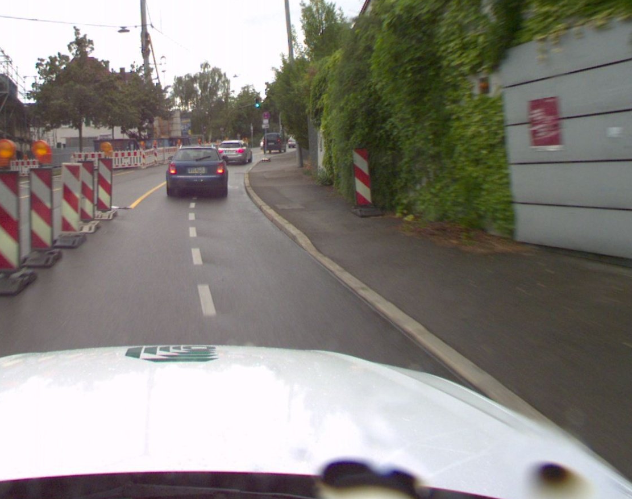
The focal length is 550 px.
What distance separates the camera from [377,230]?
29.4 feet

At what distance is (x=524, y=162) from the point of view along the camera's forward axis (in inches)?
295

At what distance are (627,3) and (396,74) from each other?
367 centimetres

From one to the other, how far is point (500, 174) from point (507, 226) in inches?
25.3

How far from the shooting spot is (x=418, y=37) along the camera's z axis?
899 cm

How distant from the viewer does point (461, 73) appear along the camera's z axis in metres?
8.30

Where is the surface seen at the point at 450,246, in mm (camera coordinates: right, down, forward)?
(1572, -106, 7819)

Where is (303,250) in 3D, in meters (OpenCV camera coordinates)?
(-0.24, -0.01, 8.17)

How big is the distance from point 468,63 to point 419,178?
2318mm

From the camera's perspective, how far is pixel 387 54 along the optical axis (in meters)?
9.10

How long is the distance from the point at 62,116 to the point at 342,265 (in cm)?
2894

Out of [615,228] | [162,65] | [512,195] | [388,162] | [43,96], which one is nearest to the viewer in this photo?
[615,228]

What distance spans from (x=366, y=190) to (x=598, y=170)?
465cm

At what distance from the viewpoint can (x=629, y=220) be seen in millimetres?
6391

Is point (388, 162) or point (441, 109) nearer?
point (441, 109)

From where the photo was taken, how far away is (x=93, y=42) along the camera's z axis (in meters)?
29.7

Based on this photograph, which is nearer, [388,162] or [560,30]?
[560,30]

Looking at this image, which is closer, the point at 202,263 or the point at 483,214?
the point at 202,263

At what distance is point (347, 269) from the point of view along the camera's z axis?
22.6 ft

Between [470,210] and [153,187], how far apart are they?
469 inches

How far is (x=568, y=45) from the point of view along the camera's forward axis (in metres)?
6.59

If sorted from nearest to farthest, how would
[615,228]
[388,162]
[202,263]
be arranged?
[615,228], [202,263], [388,162]

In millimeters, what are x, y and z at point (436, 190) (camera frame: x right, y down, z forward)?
(1720, -948, 9238)
